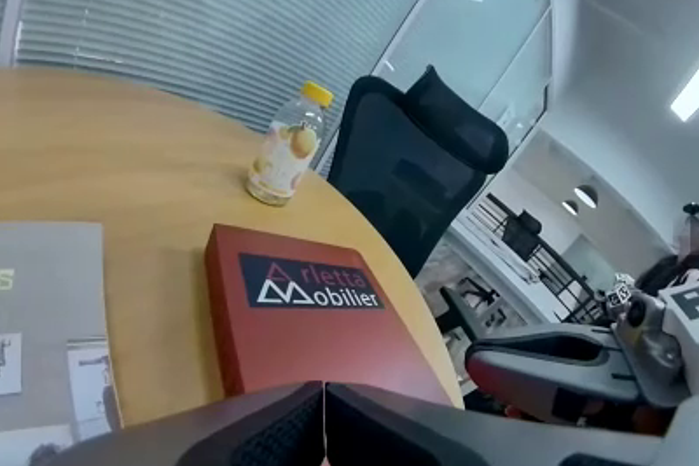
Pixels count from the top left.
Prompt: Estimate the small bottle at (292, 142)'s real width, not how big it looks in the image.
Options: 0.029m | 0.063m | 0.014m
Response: 0.063m

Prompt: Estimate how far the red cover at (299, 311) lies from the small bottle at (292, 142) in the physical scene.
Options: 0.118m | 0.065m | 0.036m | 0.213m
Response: 0.213m

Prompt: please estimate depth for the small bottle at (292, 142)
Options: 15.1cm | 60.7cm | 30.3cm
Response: 30.3cm

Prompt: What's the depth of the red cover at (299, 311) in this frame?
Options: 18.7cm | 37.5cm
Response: 18.7cm

